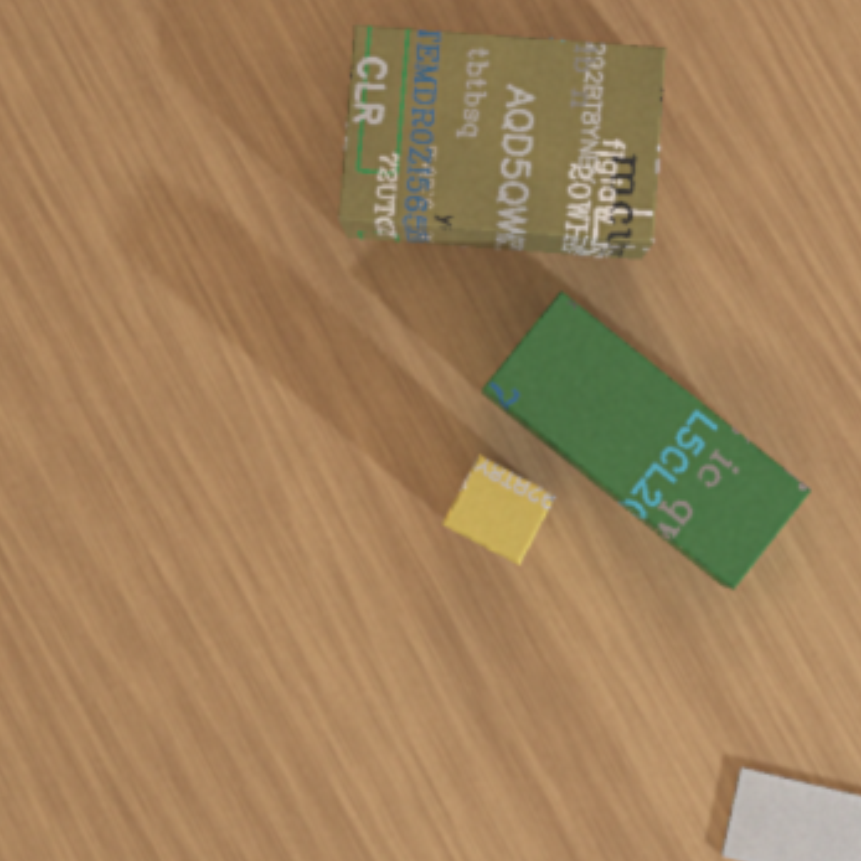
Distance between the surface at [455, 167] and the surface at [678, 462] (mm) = 110
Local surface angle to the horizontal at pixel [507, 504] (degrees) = 0
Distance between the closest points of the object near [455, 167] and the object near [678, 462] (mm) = 15
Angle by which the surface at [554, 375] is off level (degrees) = 0
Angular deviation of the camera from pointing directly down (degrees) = 3
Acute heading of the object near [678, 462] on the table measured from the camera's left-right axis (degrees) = 39
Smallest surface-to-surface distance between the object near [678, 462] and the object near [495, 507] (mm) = 12
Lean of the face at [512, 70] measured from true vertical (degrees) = 90
